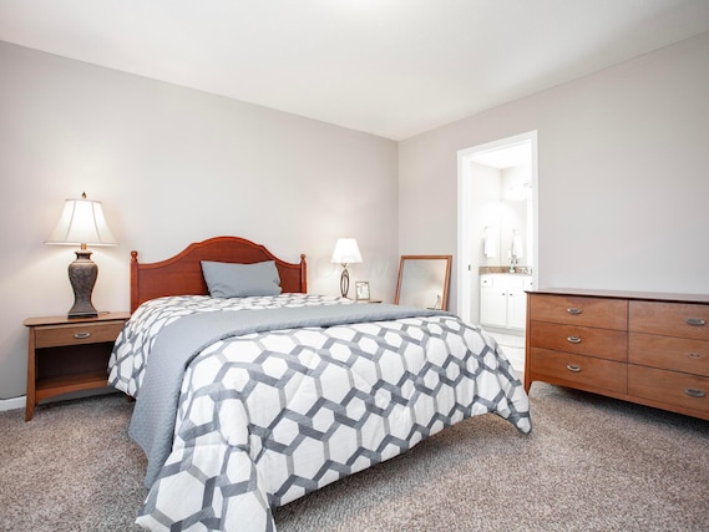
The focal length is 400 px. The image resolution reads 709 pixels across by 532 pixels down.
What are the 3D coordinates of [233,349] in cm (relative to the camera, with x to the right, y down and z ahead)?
(-44, 30, 143)

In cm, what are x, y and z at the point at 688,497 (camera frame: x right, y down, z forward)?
(131, 91, 159)

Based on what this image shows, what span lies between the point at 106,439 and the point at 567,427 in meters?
2.53

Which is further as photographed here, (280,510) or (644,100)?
(644,100)

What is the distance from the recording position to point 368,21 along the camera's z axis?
2.39 meters

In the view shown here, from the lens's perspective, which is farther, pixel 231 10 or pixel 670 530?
pixel 231 10

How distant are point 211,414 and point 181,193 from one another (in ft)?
7.90

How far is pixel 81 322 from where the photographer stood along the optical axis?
247cm

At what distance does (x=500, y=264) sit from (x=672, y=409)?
372cm

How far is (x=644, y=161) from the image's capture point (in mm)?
2796

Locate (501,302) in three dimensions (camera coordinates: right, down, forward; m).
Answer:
(1.91, 0.47, 5.24)

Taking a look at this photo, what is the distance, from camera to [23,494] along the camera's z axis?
158 cm

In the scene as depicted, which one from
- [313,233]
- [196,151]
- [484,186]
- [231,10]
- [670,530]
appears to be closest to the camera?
[670,530]

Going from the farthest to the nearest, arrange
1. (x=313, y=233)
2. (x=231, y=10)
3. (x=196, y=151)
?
(x=313, y=233) → (x=196, y=151) → (x=231, y=10)

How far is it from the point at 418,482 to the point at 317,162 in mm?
3115

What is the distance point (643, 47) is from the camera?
2.71 meters

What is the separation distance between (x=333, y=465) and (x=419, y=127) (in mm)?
3651

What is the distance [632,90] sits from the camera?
2.86 m

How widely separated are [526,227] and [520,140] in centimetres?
256

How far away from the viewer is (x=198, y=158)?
329cm

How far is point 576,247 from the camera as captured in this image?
315 cm

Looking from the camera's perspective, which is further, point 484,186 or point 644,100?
point 484,186

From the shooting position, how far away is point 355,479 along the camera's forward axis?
171 cm
